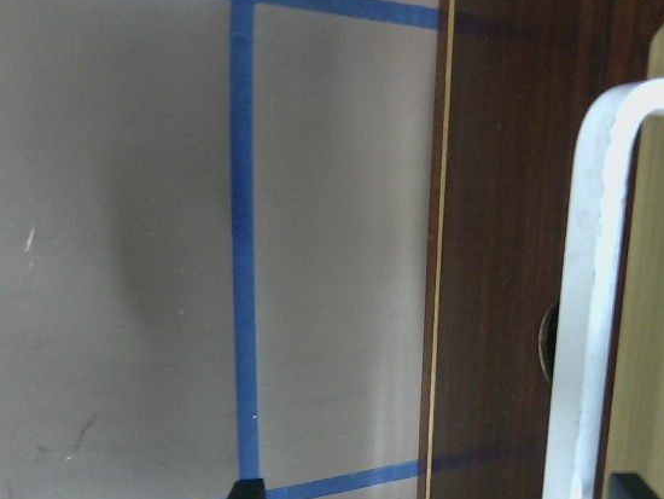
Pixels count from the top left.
> If the gripper is at the image centre, which way, left or right, must it move in the image to get away from the pale bent handle seen at (599, 299)?
Left.
> With fake shallow focus locked on the nearest part of the scene, which of the pale bent handle seen at (599, 299) or the blue tape seen at (243, 237) would look softer?
The blue tape.
> The arm must reach the pale bent handle seen at (599, 299), starting from the blue tape seen at (243, 237); which direction across the image is that, right or left?
Right.
> Assuming the blue tape seen at (243, 237) and the pale bent handle seen at (599, 299) were identical in real size, which would cover fewer pixels, the blue tape seen at (243, 237) or the pale bent handle seen at (599, 299)?
The blue tape.
> Which half of a non-mirrored copy of this photo contains the part of the drawer seen at (508, 237), left or right?
Right.
